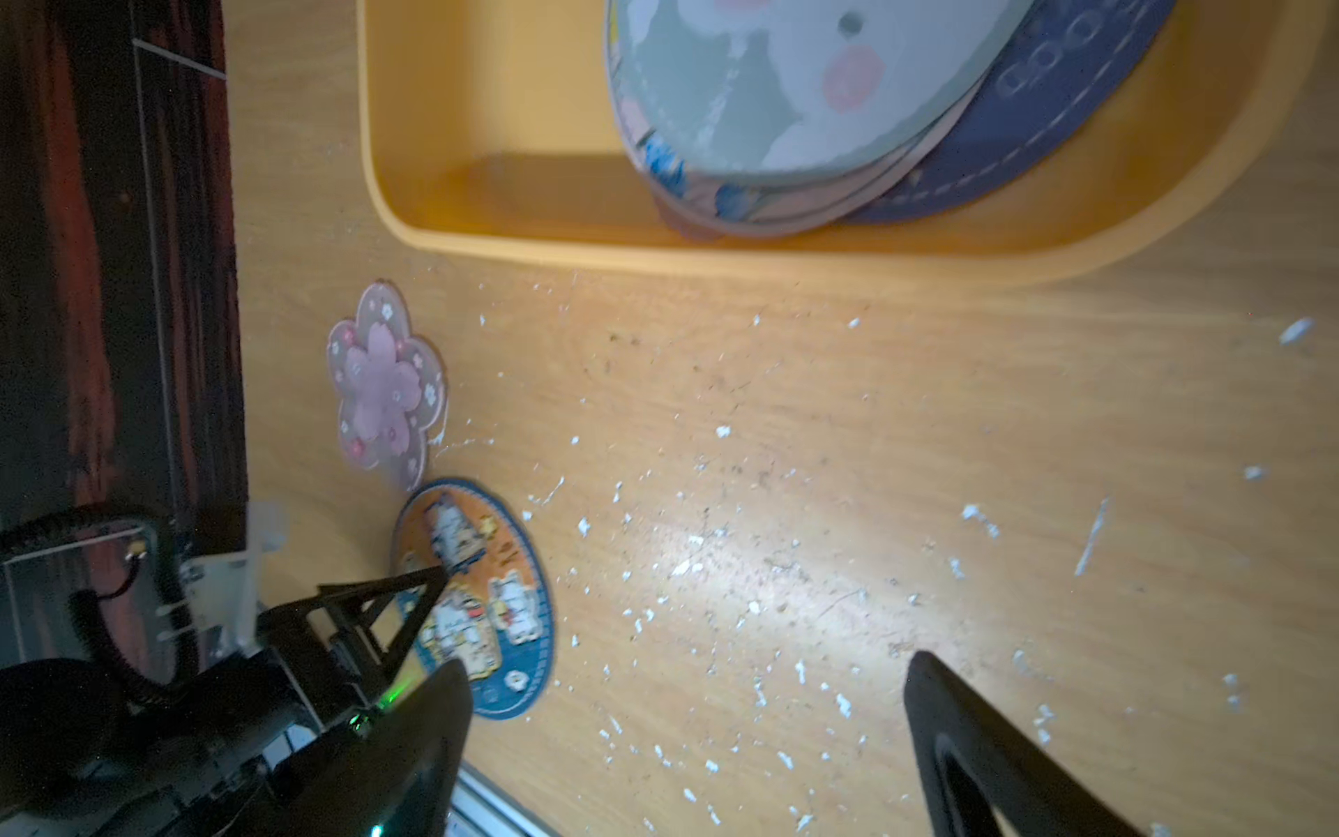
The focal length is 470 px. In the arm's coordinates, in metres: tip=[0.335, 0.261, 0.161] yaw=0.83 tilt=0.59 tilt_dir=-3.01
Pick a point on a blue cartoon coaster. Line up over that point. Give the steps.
Blue cartoon coaster: pixel (1076, 47)
Where the gripper would land: (815, 499)
Error right in the image ≈ 0.085 m
Error up in the image ≈ 0.163 m
Image right, in the arm's axes = (cos(yaw), sin(yaw)) = (cos(0.83), sin(0.83)) = (0.675, 0.738)
Image up, in the arm's axes = (-sin(yaw), cos(yaw)) = (-0.738, 0.675)
Move = error right * image right + error up * image up = 0.085 * (0.675, 0.738) + 0.163 * (-0.738, 0.675) = (-0.063, 0.173) m
New position = tip + move = (0.335, 0.261) + (-0.063, 0.173) = (0.272, 0.434) m
Length of the move = sqrt((-0.063)^2 + 0.173^2) = 0.184 m
Lined up before the move (within 0.02 m)? 0.184 >= 0.02, so no
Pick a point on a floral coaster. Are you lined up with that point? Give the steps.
Floral coaster: pixel (388, 373)
Where the gripper would land: (815, 499)
Error right in the image ≈ -0.333 m
Error up in the image ≈ 0.053 m
Image right, in the arm's axes = (cos(yaw), sin(yaw)) = (cos(0.83), sin(0.83)) = (0.675, 0.738)
Image up, in the arm's axes = (-sin(yaw), cos(yaw)) = (-0.738, 0.675)
Move = error right * image right + error up * image up = -0.333 * (0.675, 0.738) + 0.053 * (-0.738, 0.675) = (-0.264, -0.210) m
New position = tip + move = (0.335, 0.261) + (-0.264, -0.210) = (0.071, 0.051) m
Length of the move = sqrt((-0.264)^2 + (-0.210)^2) = 0.337 m
Lined up (within 0.02 m)? 0.337 >= 0.02, so no
